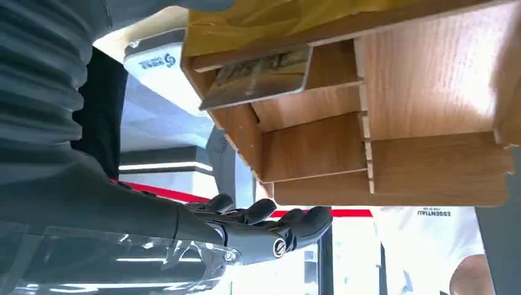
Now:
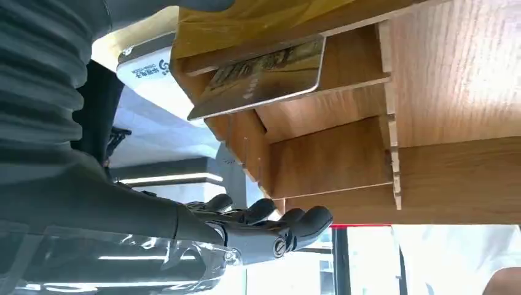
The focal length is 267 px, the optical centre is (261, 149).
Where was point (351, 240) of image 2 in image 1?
[336, 230]
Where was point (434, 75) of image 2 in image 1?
[404, 78]
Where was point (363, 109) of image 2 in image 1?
[344, 105]
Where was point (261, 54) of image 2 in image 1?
[259, 57]
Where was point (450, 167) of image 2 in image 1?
[416, 158]
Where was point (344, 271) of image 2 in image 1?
[328, 261]
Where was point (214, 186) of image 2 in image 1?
[203, 175]
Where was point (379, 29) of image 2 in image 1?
[354, 43]
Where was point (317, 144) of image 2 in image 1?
[304, 134]
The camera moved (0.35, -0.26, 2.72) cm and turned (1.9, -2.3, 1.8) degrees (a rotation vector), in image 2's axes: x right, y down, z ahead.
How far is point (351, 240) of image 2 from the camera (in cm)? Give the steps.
Match in image 1: (336, 230)
Lens distortion: small
Without the rotation = (336, 230) rotated by (-1.9, 2.3, -1.8) degrees = (351, 238)
Parallax in y = 238 - 240 = -2 px, too small to triangulate
Estimated depth ~ 319.8 cm
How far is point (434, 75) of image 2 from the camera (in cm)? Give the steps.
Match in image 1: (404, 78)
Lens distortion: small
Without the rotation = (404, 78) rotated by (-1.9, 2.3, -1.8) degrees = (415, 81)
Parallax in x = 415 - 434 = -19 px
Pixels from centre = 415 - 261 = 154 px
Depth = (focal length * move right - pixels from centre * move ahead) / parallax = (267 * 0.35 - 154 * 2.72) / (-19) = (93.45 - 418.88) / (-19) = -325.43 / (-19) = 17.1 cm
